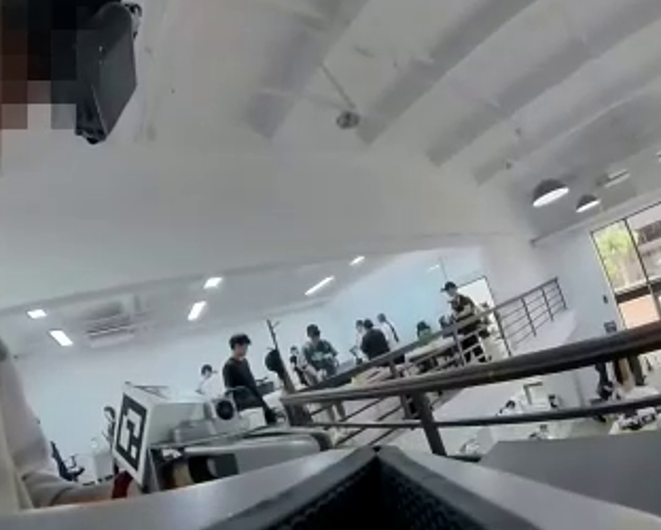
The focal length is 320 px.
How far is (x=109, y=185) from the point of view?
2.41 metres

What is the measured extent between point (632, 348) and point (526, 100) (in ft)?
13.68

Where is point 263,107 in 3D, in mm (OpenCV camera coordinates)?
(-681, -1553, 3055)

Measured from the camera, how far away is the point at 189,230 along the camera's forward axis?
2653mm

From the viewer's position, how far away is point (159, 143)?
2727 mm

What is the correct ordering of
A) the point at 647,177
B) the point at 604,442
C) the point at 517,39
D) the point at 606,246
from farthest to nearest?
1. the point at 606,246
2. the point at 647,177
3. the point at 517,39
4. the point at 604,442

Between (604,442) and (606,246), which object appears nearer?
(604,442)

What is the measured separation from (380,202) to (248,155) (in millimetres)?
1675

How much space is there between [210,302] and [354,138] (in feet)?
12.60

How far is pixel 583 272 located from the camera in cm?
541.1

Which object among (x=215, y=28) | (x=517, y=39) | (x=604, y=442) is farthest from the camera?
(x=517, y=39)

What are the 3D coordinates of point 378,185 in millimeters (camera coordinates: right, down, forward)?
(598, -1033, 4068)

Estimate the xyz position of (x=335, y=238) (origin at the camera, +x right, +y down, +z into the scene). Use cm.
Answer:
(5.3, -28.5, 343.7)

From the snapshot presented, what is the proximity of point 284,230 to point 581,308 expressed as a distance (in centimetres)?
620.1

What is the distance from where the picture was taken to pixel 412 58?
2.98 meters

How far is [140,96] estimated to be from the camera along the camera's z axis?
2.19 metres

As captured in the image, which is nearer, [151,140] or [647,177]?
[151,140]

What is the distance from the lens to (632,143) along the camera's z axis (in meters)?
4.19

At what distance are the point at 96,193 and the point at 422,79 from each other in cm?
334.8

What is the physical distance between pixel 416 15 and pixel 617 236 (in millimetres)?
5943

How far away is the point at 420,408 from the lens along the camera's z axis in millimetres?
1352

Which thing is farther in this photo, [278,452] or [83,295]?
[83,295]

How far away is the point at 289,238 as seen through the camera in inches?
123.33
